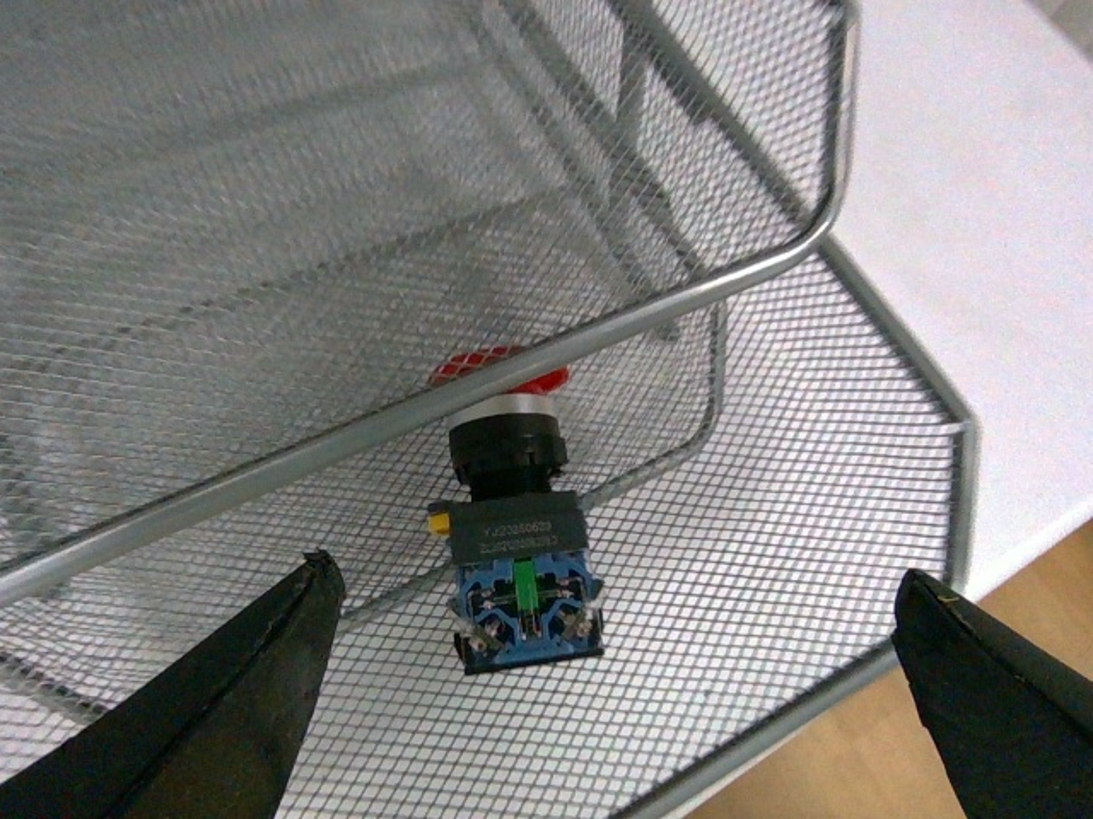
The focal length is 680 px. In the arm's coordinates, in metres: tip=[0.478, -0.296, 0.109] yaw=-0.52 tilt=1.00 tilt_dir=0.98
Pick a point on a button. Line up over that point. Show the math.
Button: at (514, 563)
Where the gripper would land: (547, 637)
Error right in the picture ≈ -0.009 m
Error up in the picture ≈ 0.017 m
Picture right, in the arm's axes = (cos(yaw), sin(yaw)) = (cos(-0.52), sin(-0.52)) = (0.868, -0.497)
Picture up, in the arm's axes = (-sin(yaw), cos(yaw)) = (0.497, 0.868)
Move = error right × picture right + error up × picture up = -0.009 × (0.868, -0.497) + 0.017 × (0.497, 0.868) = (0.001, 0.019) m
Target = tip + move = (0.478, -0.296) + (0.001, 0.019) = (0.479, -0.277) m
Distance to move = √(0.001² + 0.019²) = 0.019 m
Lined up before the move (within 0.02 m)? 0.019 < 0.02, so yes
